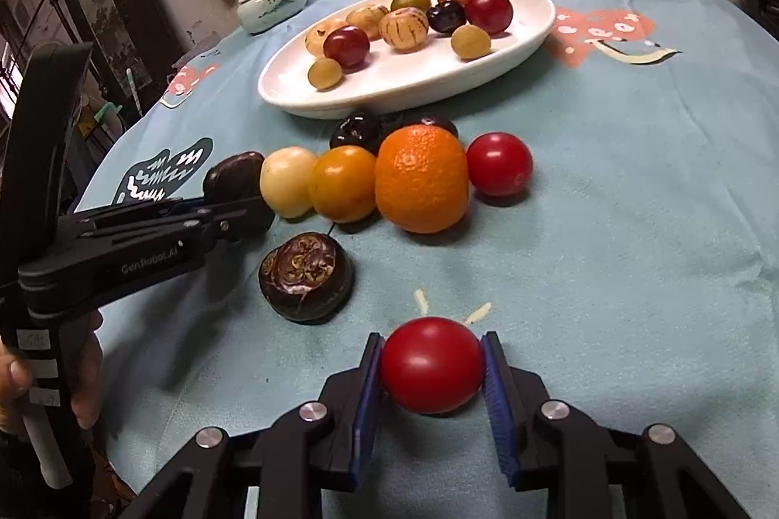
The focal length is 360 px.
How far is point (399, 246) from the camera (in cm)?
16.2
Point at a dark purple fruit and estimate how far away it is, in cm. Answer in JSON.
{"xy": [304, 278], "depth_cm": 14.0}
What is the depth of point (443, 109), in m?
0.217
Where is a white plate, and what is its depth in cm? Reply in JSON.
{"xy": [428, 79], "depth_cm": 18.0}
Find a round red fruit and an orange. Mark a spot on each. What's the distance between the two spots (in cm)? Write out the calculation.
Round red fruit: at (431, 360), depth: about 10.0 cm
Orange: at (422, 172), depth: about 13.6 cm
Difference in the image plane: about 6.2 cm
Depth difference = 13.6 - 10.0 = 3.6 cm
Straight-line distance = sqrt(difference in the image plane^2 + depth difference^2) = sqrt(6.2^2 + 3.6^2) = 7.2 cm
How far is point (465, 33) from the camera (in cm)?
22.3
